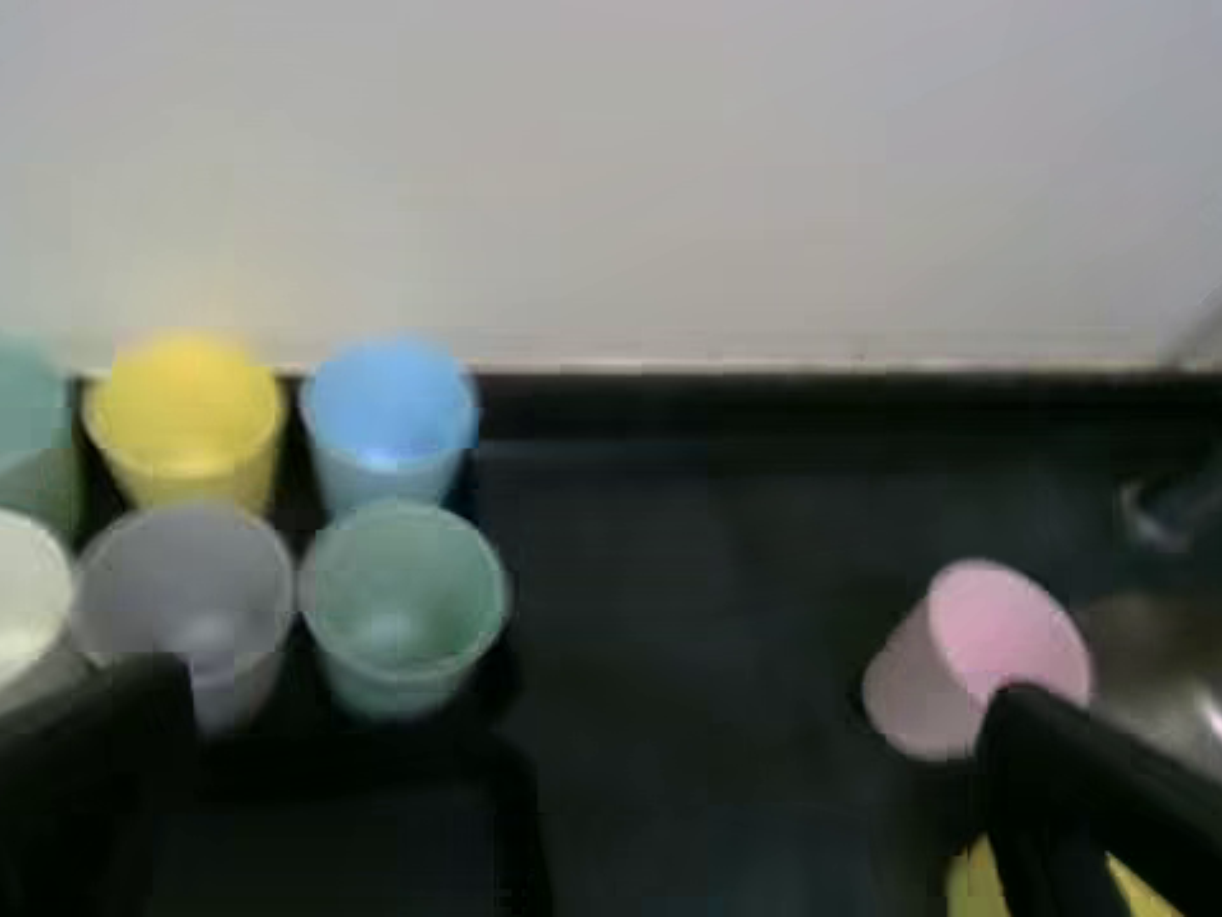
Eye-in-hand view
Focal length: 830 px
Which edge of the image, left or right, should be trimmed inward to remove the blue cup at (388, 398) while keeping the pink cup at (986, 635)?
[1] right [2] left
[2]
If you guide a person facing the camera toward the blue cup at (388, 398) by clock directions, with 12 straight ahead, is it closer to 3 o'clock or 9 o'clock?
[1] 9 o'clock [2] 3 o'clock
[2]
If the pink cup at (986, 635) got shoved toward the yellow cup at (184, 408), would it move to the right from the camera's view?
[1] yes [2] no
[2]
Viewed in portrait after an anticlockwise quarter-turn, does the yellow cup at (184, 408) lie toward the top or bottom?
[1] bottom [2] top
[1]
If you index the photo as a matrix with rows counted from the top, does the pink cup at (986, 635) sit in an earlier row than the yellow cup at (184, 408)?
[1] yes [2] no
[2]
